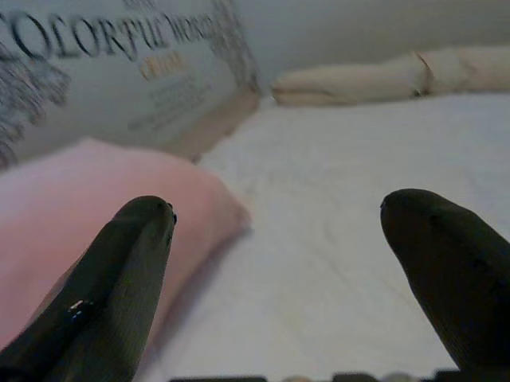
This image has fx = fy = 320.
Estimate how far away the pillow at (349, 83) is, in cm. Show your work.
True span ≈ 50.1 cm
Edge pixels: (273, 94), (426, 73)
Span in the image = √((426 − 273)² + (94 − 73)²) = 154 px
Depth = focal length × true span ÷ span in the image = 320 × 50.1 ÷ 154 = 104.1 cm
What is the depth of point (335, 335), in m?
0.29
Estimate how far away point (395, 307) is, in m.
0.31
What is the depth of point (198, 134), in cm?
84.0
